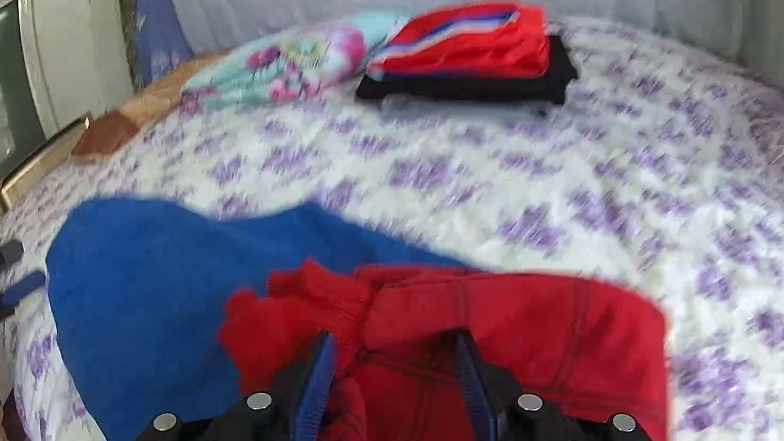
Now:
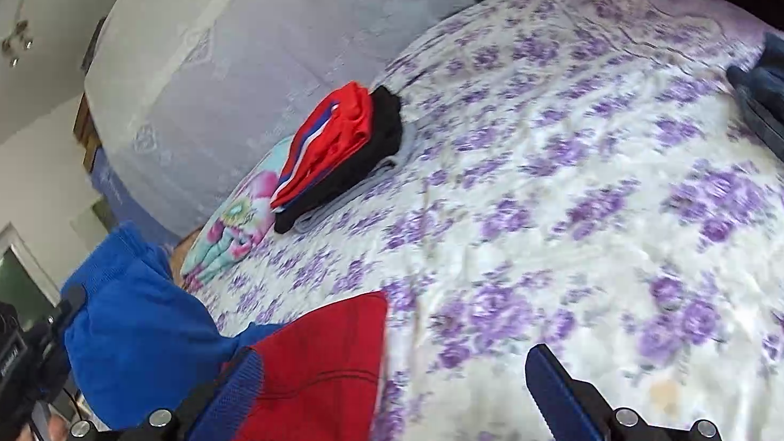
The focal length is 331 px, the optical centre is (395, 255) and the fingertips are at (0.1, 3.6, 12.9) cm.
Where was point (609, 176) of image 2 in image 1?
[781, 304]
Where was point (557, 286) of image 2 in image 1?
[761, 382]
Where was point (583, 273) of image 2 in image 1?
[773, 380]
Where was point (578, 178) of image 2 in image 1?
[761, 287]
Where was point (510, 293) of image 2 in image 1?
[733, 369]
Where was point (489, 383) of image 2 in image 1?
out of view
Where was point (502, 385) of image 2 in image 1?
out of view
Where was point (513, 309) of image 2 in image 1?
[737, 387]
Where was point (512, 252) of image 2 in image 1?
[727, 325]
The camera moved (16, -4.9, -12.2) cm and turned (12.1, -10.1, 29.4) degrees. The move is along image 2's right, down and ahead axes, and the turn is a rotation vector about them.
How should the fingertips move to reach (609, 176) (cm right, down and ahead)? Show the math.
Match in image 1: (781, 304)
Lens distortion: too large to triangulate
Depth by eye ~ 19.0 cm
Right of the camera ~ 14.9 cm
Down from the camera ~ -5.5 cm
Offset = (right, down, depth) - fingertips = (14.9, -5.5, 19.0) - (0.1, 3.6, 12.9) = (14.8, -9.1, 6.1) cm
Between the fingers? no
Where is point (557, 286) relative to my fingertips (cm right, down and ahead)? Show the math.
Match in image 1: (761, 382)
Lens distortion: too large to triangulate
Depth by eye ~ 16.4 cm
Right of the camera ~ 8.8 cm
Down from the camera ~ 1.7 cm
Offset = (right, down, depth) - fingertips = (8.8, 1.7, 16.4) - (0.1, 3.6, 12.9) = (8.7, -1.9, 3.5) cm
Between the fingers? no
